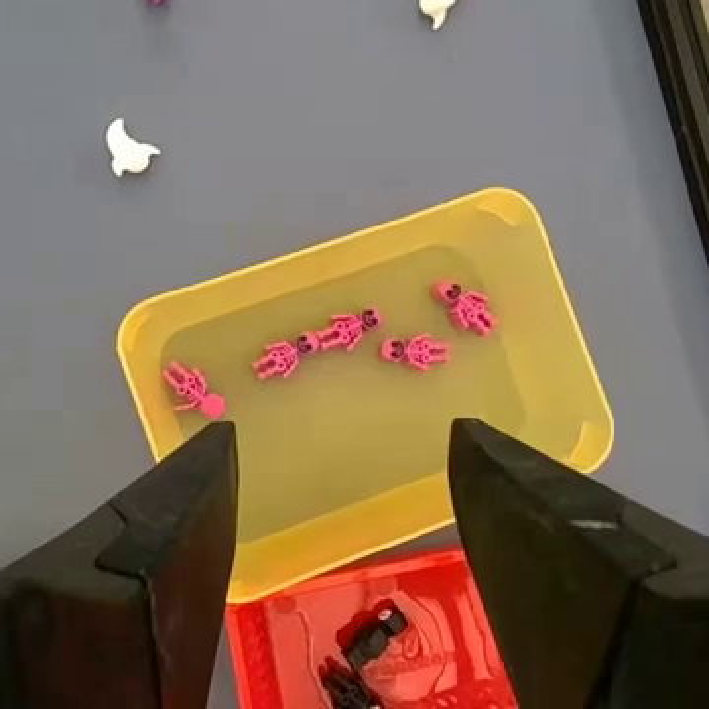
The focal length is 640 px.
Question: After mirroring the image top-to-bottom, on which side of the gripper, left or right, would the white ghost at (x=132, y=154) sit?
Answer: left

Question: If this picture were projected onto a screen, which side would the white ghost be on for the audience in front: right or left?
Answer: left

